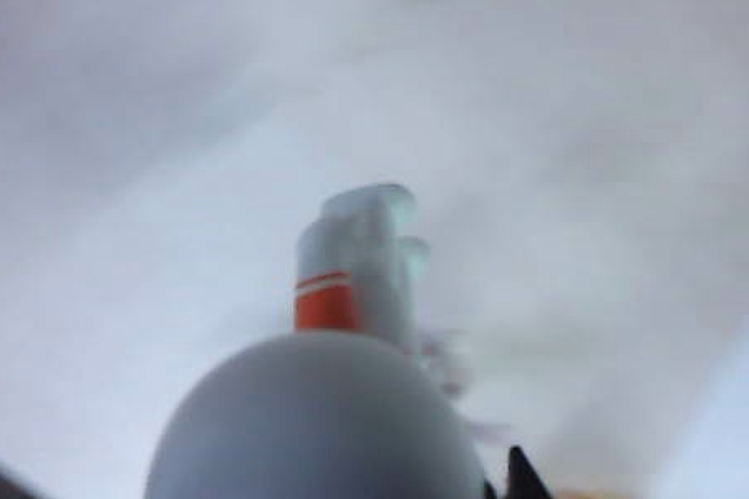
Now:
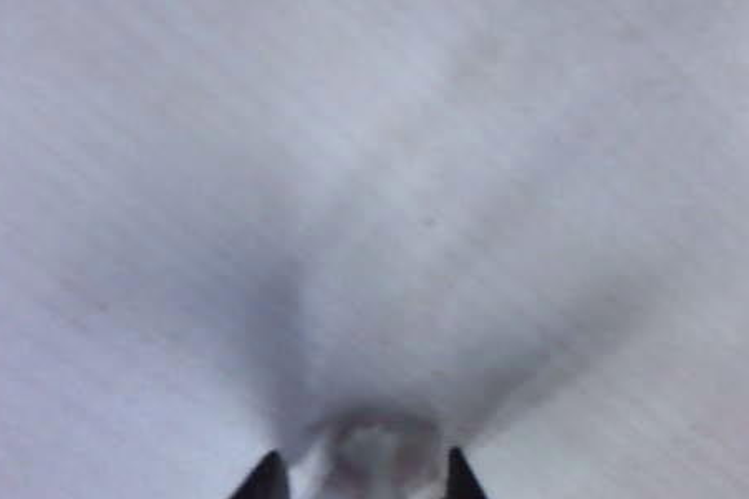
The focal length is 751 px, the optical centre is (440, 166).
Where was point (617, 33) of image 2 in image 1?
[546, 154]
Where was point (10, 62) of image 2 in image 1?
[294, 132]
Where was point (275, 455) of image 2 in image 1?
on the gripper
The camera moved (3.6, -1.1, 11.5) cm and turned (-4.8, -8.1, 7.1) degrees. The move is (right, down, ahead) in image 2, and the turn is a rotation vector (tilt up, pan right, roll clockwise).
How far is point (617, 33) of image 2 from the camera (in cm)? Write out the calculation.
Match in image 1: (546, 154)
Lens distortion: small
Corrected for the turn = (546, 154) rotated by (4.8, 8.1, -7.1) degrees = (652, 69)
Shift in y = 69 - 33 = 36 px
Pixels from centre = 69 - 166 = -97 px
Depth = (focal length * move down - pixels from centre * move ahead) / shift = (751 * (-1.1) - (-97) * 11.5) / 36 = (-826.1 - (-1115.5)) / 36 = 289.4 / 36 = 8.0 cm
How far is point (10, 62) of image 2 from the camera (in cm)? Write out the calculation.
Match in image 1: (294, 132)
Lens distortion: small
Corrected for the turn = (294, 132) rotated by (4.8, 8.1, -7.1) degrees = (394, 81)
Shift in x = 394 - 10 = 384 px
Pixels from centre = 394 - 440 = -46 px
Depth = (focal length * move right - pixels from centre * move ahead) / shift = (751 * 3.6 - (-46) * 11.5) / 384 = (2703.6 - (-529)) / 384 = 3232.6 / 384 = 8.4 cm
